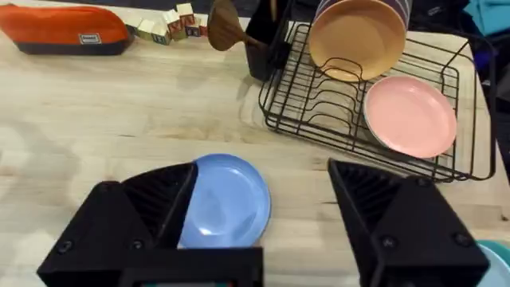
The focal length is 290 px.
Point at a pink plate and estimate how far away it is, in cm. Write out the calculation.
Location: (409, 115)
Endpoints: (364, 100), (456, 131)
Size in pixels = √((456 − 364)² + (131 − 100)²) = 97 px
Actual size ≈ 18.1 cm
Distance from the camera = focal length × actual size / size in pixels = 290 × 18.1 / 97 = 54.1 cm
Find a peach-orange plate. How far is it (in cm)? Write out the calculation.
Location: (358, 27)
Endpoints: (309, 41), (405, 41)
Size in pixels = 405 − 309 = 96 px
Actual size ≈ 17.5 cm
Distance from the camera = focal length × actual size / size in pixels = 290 × 17.5 / 96 = 52.9 cm
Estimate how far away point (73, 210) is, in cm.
49.8
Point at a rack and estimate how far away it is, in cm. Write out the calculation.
Location: (311, 104)
Endpoints: (261, 91), (487, 115)
Size in pixels = √((487 − 261)² + (115 − 91)²) = 227 px
Actual size ≈ 48.8 cm
Distance from the camera = focal length × actual size / size in pixels = 290 × 48.8 / 227 = 62.3 cm
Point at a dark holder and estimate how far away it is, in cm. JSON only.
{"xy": [266, 31], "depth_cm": 55.4}
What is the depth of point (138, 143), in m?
0.549
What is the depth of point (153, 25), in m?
0.621
